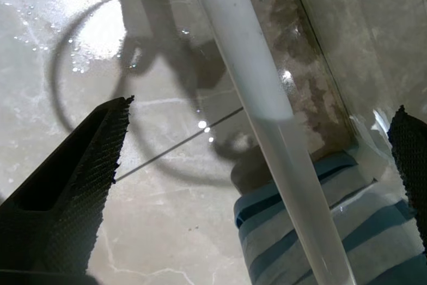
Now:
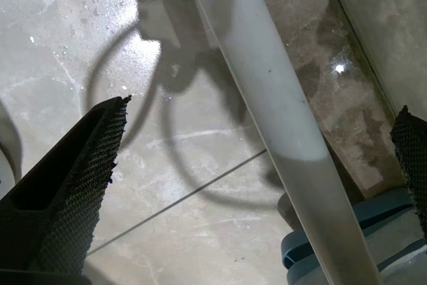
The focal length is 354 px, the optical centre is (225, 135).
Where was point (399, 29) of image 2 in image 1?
[340, 7]
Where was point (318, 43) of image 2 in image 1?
[272, 14]
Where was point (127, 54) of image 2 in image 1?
[95, 21]
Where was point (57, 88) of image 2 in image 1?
[20, 47]
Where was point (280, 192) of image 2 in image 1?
[233, 161]
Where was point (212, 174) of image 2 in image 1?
[170, 141]
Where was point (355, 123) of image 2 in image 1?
[302, 91]
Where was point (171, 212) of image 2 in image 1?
[129, 179]
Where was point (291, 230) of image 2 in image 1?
[240, 195]
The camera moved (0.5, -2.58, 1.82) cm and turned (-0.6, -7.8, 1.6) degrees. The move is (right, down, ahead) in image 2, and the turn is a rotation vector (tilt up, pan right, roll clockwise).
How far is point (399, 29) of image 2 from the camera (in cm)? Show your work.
Same point in image 1: (340, 7)
Lens distortion: small
Without the rotation = (340, 7) rotated by (0.6, 7.8, -1.6) degrees = (393, -9)
Parallax in y = -9 - 29 = -38 px
Pixels from centre = -9 - 135 = -144 px
Depth = (focal length × move down - pixels from centre × move ahead) / parallax = (354 × (-2.58) - (-144) × 1.82) / (-38) = (-913.32 - (-262.08)) / (-38) = -651.24 / (-38) = 17.1 cm
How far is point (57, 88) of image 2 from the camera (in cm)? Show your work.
Same point in image 1: (20, 47)
Lens distortion: small
Without the rotation = (20, 47) rotated by (0.6, 7.8, -1.6) degrees = (77, 54)
Parallax in y = 54 - 88 = -34 px
Pixels from centre = 54 - 135 = -81 px
Depth = (focal length × move down - pixels from centre × move ahead) / parallax = (354 × (-2.58) - (-81) × 1.82) / (-34) = (-913.32 - (-147.42)) / (-34) = -765.9 / (-34) = 22.5 cm
